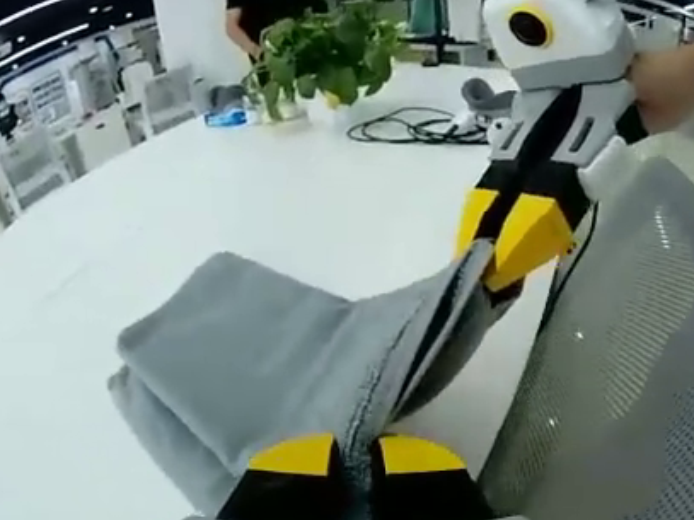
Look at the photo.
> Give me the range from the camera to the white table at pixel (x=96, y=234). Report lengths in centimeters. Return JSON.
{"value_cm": 54.0}
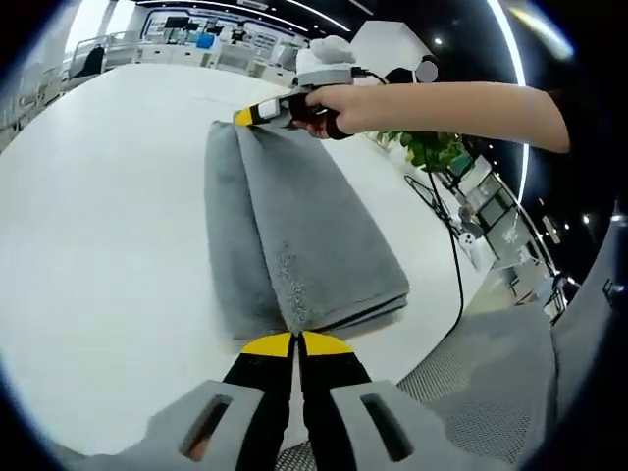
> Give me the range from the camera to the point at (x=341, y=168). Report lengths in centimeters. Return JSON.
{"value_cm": 40.1}
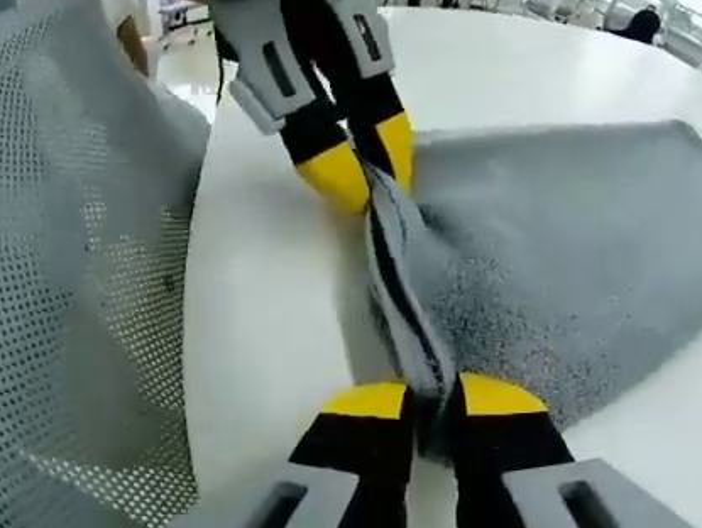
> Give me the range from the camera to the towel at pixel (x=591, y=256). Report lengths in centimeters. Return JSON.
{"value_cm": 15.2}
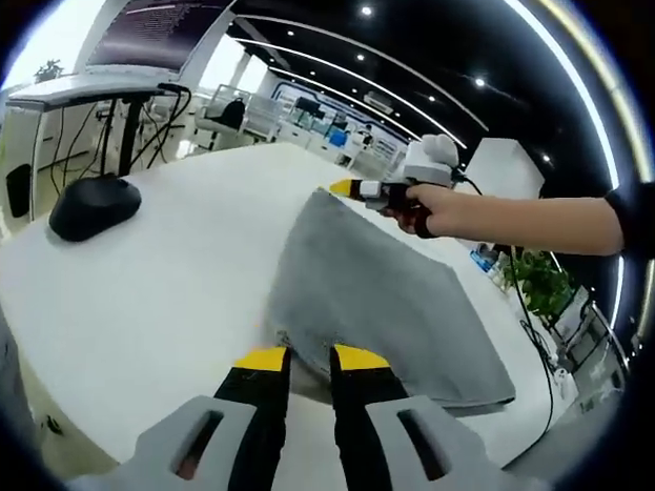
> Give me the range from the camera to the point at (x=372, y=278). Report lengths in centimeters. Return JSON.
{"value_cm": 27.6}
